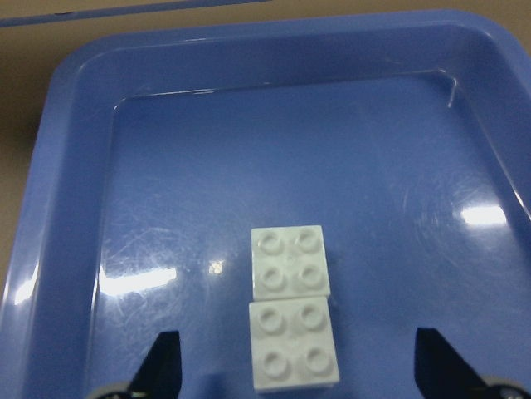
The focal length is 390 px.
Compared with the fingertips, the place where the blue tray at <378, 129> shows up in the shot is higher.
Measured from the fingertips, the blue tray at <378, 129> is 13.2 cm away.
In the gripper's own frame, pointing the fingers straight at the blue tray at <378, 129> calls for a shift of 5.4 cm to the right and 9.1 cm up.
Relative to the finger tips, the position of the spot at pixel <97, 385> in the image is lower.
